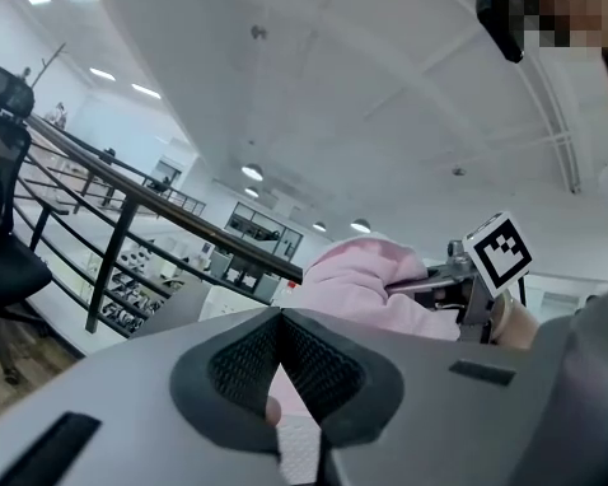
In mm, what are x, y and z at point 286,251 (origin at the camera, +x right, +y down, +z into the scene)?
(-689, 344, 7830)

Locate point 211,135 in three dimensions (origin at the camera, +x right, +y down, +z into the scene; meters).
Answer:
(-2.358, -2.761, 4.131)

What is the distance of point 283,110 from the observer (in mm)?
3301

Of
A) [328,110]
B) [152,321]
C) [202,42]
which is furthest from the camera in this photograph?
[328,110]

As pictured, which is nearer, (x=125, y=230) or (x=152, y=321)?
(x=152, y=321)

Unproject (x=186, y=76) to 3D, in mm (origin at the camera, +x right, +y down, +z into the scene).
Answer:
(-1671, -2396, 1854)

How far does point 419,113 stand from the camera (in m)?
2.364

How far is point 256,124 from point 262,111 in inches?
20.90

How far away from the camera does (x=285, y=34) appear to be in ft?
5.698

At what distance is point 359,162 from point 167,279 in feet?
25.597

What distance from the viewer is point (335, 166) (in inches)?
178.25

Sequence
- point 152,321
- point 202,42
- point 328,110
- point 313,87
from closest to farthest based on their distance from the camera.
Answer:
point 152,321
point 202,42
point 313,87
point 328,110

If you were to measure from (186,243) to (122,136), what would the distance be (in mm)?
4707

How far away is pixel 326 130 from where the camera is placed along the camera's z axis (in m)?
3.499

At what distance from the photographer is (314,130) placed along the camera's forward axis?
359.5 cm

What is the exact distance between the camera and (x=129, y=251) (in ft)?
11.340

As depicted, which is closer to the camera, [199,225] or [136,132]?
[199,225]

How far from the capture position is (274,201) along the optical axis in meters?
6.937

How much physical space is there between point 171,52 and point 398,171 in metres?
4.463

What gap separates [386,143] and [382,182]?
1262 mm

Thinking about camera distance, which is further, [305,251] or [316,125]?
[305,251]

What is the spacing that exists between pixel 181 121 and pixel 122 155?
9.643 feet

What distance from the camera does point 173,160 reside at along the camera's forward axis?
439.0 centimetres
